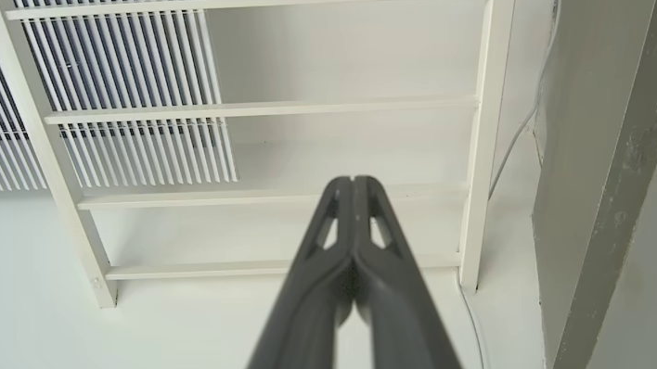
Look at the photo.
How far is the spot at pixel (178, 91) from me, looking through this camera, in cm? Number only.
86.3
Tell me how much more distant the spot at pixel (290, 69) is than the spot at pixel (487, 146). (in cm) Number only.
19.2
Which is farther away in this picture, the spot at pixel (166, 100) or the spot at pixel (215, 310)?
spot at pixel (215, 310)
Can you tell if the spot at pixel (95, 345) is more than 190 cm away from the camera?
No
